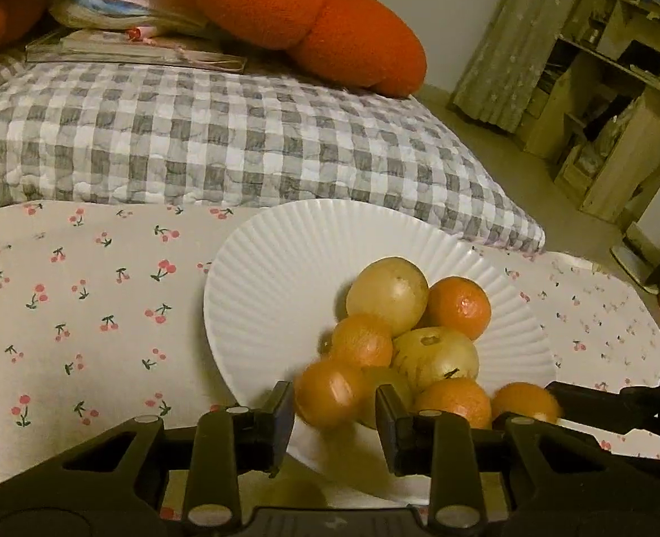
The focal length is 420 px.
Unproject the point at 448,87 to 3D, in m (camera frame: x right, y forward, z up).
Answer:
(0.686, 2.246, 1.069)

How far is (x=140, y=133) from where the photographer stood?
0.287 metres

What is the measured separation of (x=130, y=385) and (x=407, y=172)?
0.283 meters

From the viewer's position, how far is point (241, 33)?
366 mm

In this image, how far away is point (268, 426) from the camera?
10.5cm

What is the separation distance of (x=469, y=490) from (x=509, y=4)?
237.4 cm

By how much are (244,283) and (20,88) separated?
29.4 cm

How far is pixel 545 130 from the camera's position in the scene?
2.043 m

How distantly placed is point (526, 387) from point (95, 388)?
218 millimetres

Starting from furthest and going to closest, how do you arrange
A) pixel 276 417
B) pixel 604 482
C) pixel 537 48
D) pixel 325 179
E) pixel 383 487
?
1. pixel 537 48
2. pixel 325 179
3. pixel 383 487
4. pixel 276 417
5. pixel 604 482

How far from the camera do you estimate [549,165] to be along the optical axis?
82.12 inches

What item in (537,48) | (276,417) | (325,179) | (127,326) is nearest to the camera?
(276,417)

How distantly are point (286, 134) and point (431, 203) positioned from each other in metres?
0.143

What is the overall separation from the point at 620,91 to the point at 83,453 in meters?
2.354

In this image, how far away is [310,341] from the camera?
0.231m

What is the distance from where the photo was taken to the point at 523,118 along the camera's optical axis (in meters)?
2.121

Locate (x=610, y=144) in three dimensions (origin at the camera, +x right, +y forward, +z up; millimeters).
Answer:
(1232, 1505, 570)

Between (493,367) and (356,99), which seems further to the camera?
(356,99)

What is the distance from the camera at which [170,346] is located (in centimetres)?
22.3

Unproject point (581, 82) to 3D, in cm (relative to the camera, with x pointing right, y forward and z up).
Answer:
(137.5, 185.2, 105.3)

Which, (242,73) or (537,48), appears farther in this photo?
(537,48)

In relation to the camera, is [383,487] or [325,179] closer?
[383,487]

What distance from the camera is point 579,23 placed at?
187.3cm
